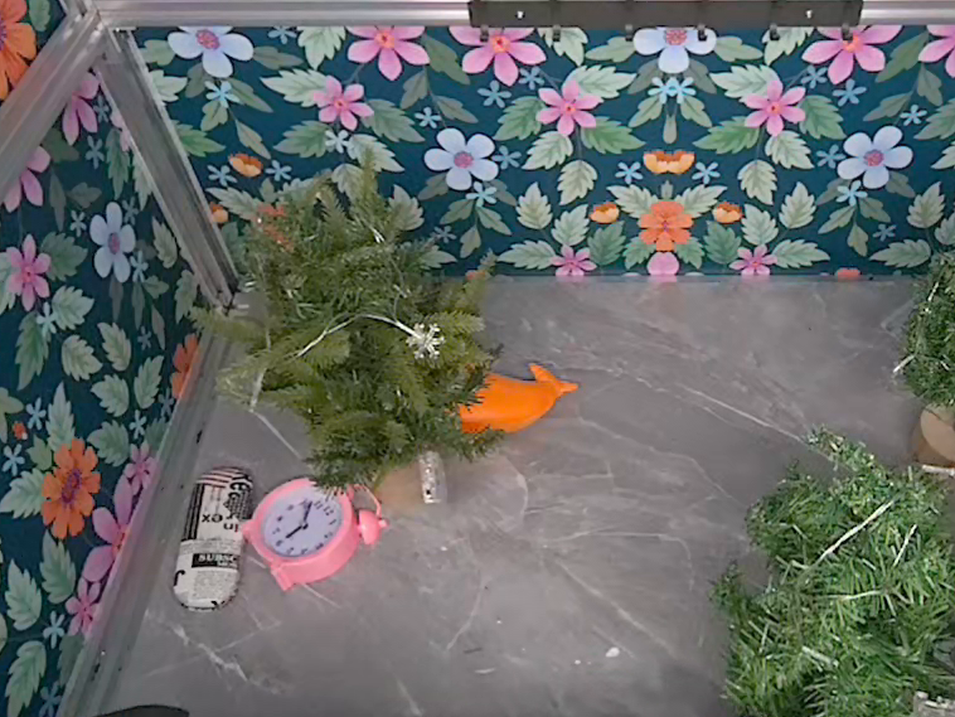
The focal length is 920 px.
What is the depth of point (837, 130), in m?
1.100
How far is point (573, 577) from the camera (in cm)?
96.5
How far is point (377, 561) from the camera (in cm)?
97.7
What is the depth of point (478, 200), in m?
1.169
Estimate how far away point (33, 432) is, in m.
0.899
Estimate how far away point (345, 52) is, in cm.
100.6
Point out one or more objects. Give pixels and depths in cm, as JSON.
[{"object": "black hook rail", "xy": [483, 13], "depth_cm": 93.4}, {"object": "orange plush toy", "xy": [505, 402], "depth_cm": 106.0}]
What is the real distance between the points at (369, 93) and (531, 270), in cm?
31.9
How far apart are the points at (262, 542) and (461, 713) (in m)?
0.274
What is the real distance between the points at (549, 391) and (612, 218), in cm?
25.3
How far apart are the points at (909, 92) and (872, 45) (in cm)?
8.3
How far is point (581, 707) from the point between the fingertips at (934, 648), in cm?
39.3
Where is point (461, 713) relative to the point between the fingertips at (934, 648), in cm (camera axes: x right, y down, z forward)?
-35.8, 15.0, 28.5
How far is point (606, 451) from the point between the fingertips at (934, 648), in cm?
51.4
